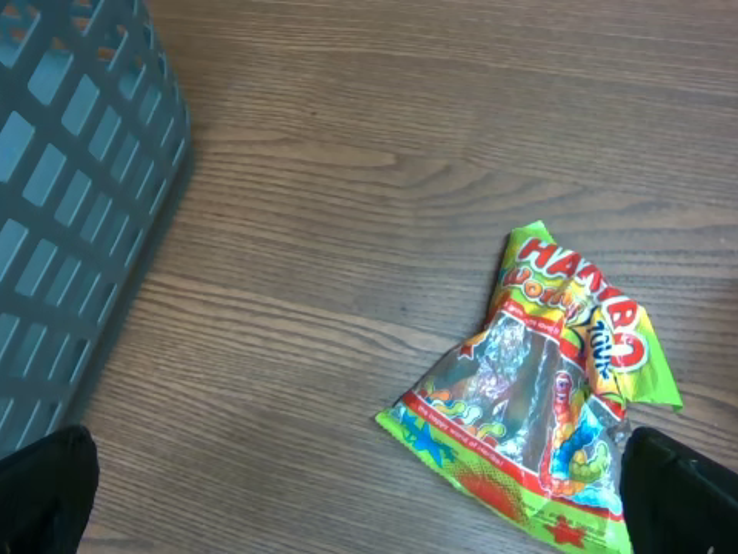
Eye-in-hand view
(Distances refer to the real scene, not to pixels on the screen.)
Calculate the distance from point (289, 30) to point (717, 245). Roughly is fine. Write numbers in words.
three hundred fifty-two millimetres

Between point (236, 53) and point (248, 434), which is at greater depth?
point (236, 53)

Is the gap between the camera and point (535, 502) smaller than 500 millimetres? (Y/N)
Y

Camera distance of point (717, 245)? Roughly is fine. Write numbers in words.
three hundred twenty-seven millimetres

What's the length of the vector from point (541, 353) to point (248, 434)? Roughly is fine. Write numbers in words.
one hundred eighty-two millimetres

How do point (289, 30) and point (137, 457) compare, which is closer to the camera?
point (137, 457)

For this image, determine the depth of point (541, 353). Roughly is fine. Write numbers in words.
two hundred seventy-five millimetres

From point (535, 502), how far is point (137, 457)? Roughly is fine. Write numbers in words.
two hundred thirty-seven millimetres

